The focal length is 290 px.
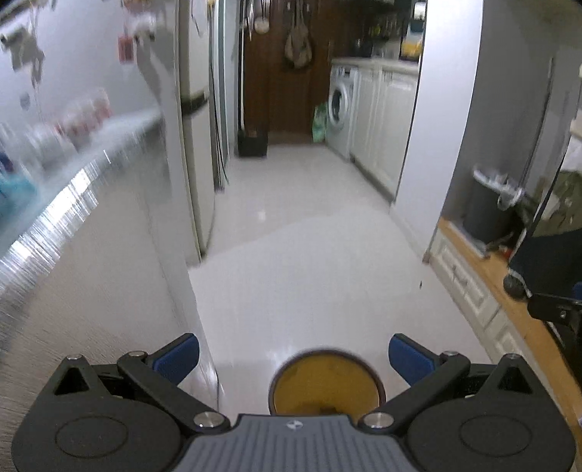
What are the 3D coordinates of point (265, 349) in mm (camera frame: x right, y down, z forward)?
(-88, 379, 908)

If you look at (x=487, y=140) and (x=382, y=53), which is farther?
(x=382, y=53)

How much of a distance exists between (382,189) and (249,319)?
52.87 inches

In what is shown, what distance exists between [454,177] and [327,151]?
1.756m

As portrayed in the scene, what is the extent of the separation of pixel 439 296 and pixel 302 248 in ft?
2.238

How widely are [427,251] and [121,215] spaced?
4.445ft

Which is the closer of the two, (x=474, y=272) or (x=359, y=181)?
(x=474, y=272)

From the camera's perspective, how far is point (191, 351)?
0.119 m

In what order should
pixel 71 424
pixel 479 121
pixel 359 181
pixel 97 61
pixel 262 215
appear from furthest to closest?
1. pixel 359 181
2. pixel 262 215
3. pixel 479 121
4. pixel 97 61
5. pixel 71 424

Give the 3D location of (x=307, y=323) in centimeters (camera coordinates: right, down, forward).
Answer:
(6.1, 31.5, 101.0)

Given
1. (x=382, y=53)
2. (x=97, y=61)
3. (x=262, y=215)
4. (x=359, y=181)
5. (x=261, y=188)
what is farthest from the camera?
(x=382, y=53)

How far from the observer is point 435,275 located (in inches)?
49.36

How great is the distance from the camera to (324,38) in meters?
2.509

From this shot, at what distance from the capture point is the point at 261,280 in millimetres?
1185

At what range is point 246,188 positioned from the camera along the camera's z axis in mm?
1916

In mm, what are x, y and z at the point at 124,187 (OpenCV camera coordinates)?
(-164, -52, 248)

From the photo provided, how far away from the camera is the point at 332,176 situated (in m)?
2.160

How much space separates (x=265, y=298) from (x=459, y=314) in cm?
83.4

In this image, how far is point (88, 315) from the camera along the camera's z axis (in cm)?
16.6

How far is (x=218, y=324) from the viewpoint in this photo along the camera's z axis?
0.985 m

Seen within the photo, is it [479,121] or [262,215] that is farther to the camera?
[262,215]

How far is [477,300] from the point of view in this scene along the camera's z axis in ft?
3.106

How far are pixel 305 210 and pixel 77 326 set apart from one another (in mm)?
1570
